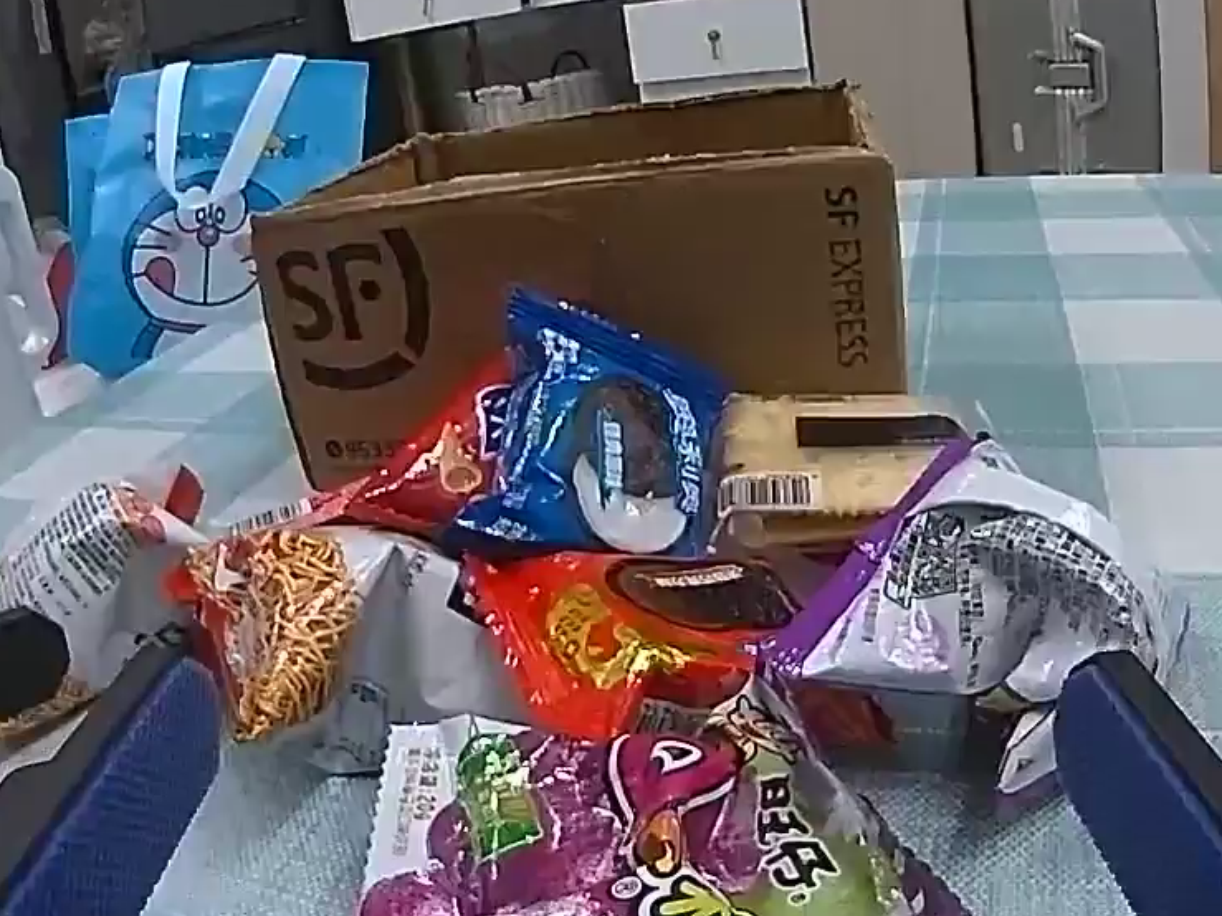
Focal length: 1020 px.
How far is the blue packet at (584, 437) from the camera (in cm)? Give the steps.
Real size: about 5.2 cm
Edge pixels: (506, 419), (708, 467)
Apparent size = sqrt((708 - 506)^2 + (467 - 419)^2) = 208 px
Distance = focal length * real size / apparent size = 1020 * 5.2 / 208 = 25.5 cm
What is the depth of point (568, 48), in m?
2.56
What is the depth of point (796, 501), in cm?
24.3
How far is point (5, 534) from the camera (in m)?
0.37
